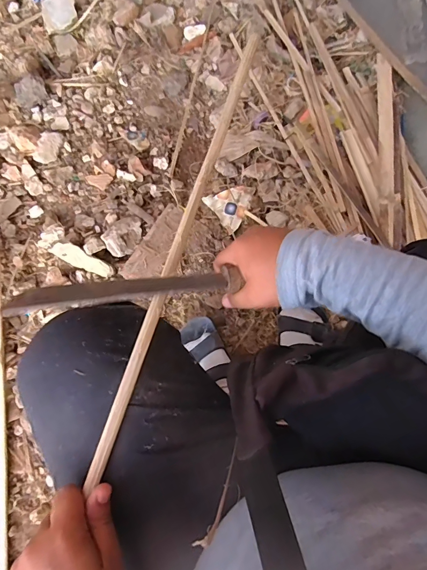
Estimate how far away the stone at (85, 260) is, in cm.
78.3
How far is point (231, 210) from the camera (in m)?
0.820
